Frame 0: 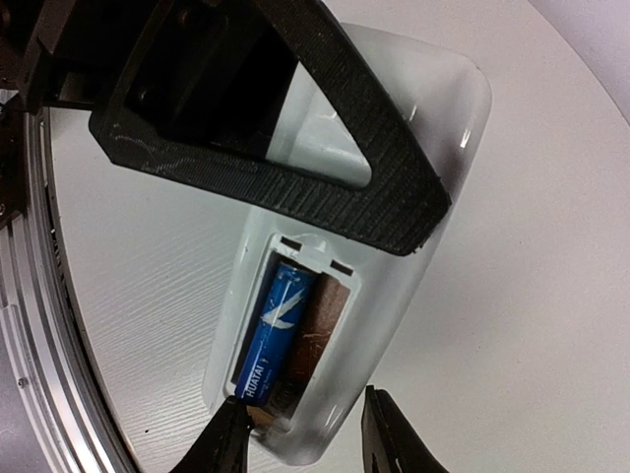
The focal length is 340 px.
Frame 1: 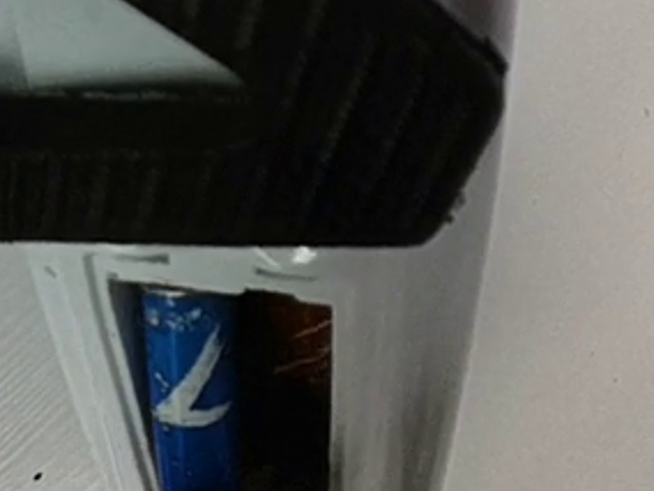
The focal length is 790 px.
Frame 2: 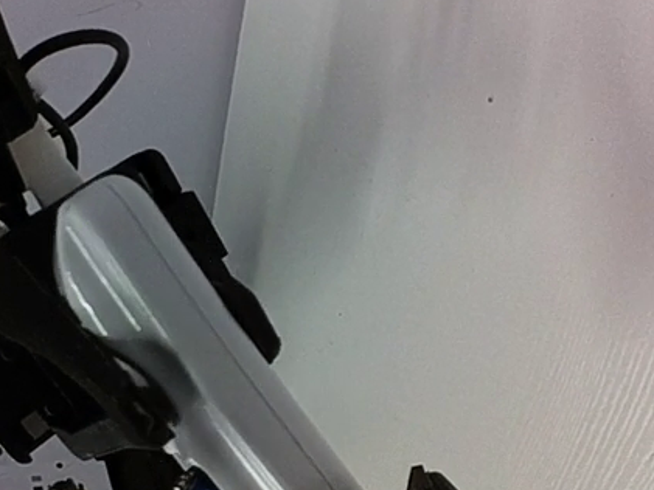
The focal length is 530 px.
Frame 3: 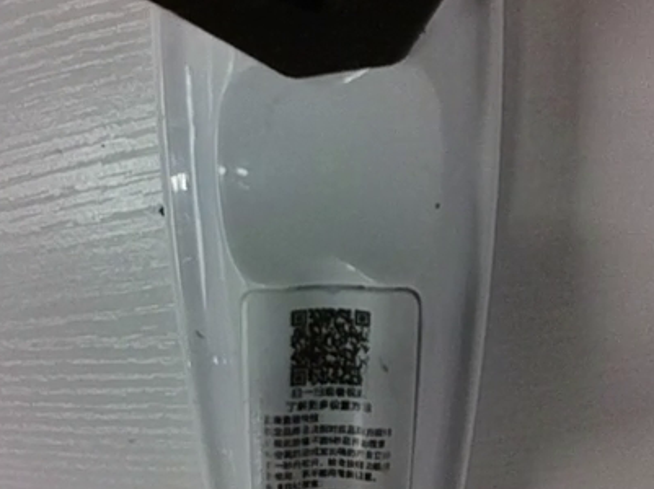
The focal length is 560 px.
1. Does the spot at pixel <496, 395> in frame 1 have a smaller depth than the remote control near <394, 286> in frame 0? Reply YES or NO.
NO
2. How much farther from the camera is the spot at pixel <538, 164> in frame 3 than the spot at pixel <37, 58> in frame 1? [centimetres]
3.4 centimeters
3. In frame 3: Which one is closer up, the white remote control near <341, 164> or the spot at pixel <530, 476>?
the white remote control near <341, 164>
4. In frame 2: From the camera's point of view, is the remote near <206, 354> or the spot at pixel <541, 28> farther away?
the spot at pixel <541, 28>
